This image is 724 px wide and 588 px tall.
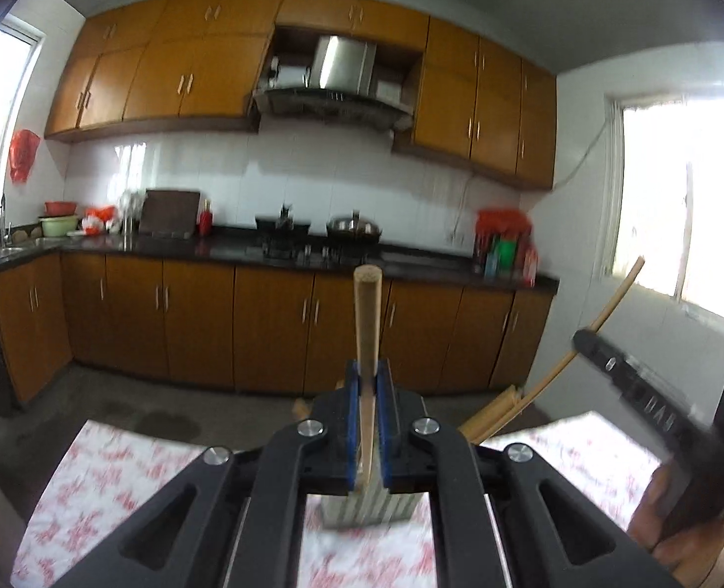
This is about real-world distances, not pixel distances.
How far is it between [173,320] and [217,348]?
26.1cm

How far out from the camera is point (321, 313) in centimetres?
140.5

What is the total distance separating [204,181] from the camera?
1.606 metres

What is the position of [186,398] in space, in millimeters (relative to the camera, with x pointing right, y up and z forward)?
(-899, -534, 1304)

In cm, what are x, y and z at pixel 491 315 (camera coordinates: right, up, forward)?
(72.9, -11.9, 161.3)

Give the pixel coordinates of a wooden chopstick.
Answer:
(367, 318)

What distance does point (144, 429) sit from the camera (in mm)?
1004

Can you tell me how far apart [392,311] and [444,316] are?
0.962 ft

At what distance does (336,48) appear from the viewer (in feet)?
4.166

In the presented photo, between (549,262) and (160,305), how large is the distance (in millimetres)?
2299

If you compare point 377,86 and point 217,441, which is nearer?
point 217,441

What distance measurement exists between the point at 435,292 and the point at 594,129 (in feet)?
4.956

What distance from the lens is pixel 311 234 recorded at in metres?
1.799

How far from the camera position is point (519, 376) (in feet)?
5.949

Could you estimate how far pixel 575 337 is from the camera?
0.166m

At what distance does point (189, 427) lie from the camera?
112.4 centimetres

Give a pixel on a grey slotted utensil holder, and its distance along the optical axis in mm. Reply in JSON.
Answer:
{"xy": [369, 509], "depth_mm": 299}

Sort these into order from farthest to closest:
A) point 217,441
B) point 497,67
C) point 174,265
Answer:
point 497,67 > point 174,265 > point 217,441

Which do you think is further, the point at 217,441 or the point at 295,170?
the point at 295,170
